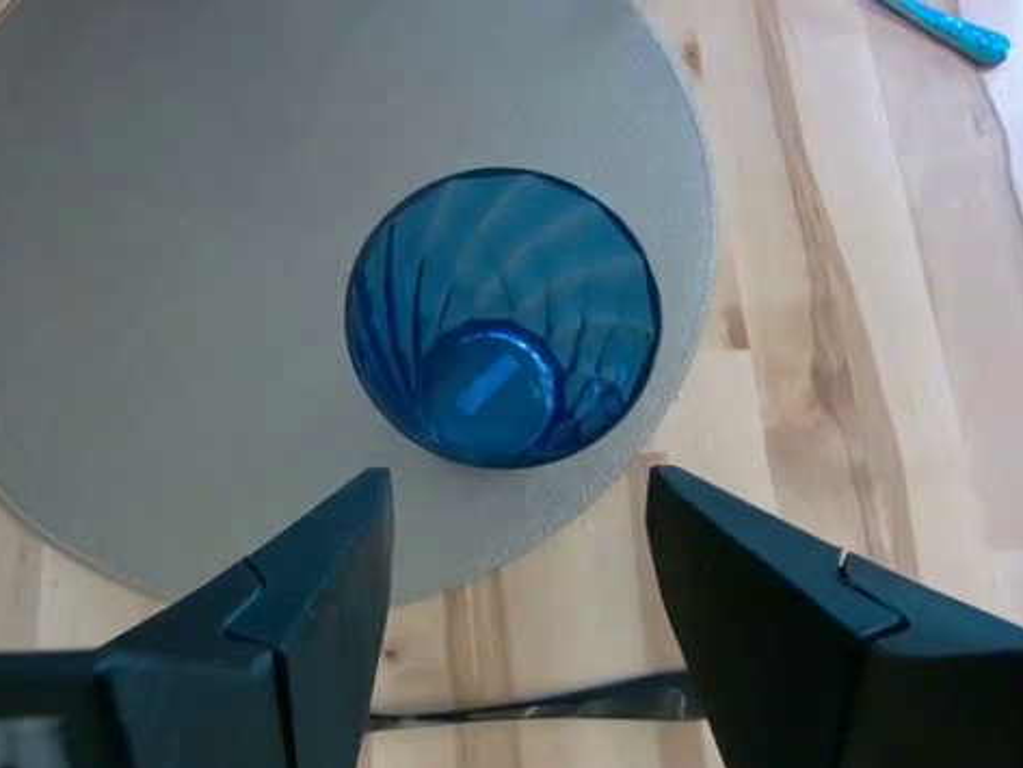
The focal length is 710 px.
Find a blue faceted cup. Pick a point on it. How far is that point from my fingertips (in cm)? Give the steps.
Where the fingertips would meet: pixel (538, 503), depth: about 10.9 cm
Blue faceted cup: pixel (505, 303), depth: about 29.6 cm
Forward = object depth - fingertip depth = 29.6 - 10.9 = 18.7 cm
Right of the fingertips: about 0.4 cm
Down from the fingertips: about -5.2 cm
Total distance = sqrt(forward^2 + right^2 + down^2) = sqrt(18.7^2 + 0.4^2 + (-5.2)^2) = 19.4 cm
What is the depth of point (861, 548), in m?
0.293
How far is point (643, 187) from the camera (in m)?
0.332
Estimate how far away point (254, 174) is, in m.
0.330
